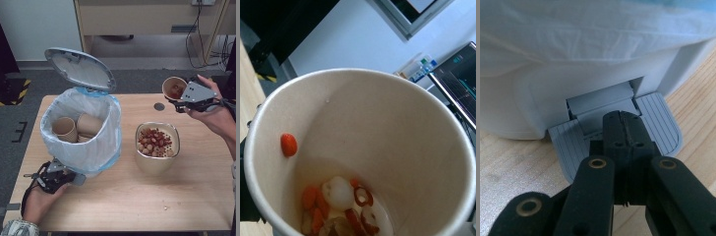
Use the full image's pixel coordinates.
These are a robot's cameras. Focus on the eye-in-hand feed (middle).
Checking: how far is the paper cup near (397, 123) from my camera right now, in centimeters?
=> 10.6 cm
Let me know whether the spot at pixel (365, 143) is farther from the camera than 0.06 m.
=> yep
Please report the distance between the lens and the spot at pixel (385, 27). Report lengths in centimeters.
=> 146.7 cm
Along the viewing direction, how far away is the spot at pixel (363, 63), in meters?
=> 1.542 m
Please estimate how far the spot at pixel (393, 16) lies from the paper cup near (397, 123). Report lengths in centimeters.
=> 149.4 cm
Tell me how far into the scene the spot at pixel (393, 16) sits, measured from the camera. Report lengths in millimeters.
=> 1436 mm
